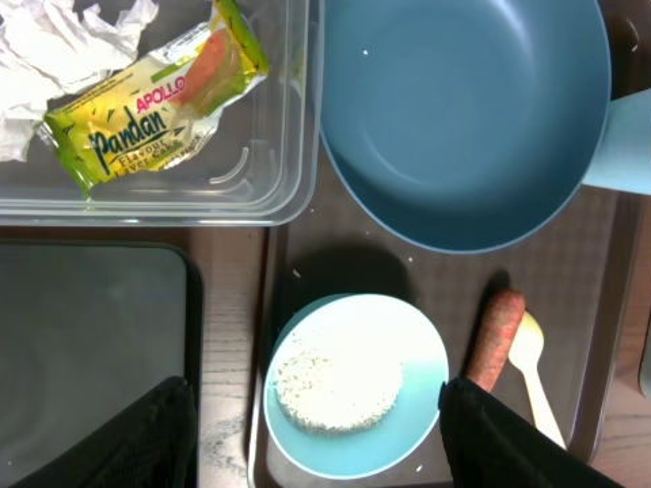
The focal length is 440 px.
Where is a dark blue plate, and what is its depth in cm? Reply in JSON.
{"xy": [467, 80], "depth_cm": 30.8}
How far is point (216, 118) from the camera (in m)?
0.241
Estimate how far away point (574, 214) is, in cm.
35.0
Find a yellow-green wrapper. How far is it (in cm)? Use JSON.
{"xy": [141, 122], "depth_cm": 24.7}
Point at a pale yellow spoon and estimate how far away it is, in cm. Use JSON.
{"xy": [526, 346], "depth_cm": 34.6}
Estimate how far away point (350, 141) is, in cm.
28.8
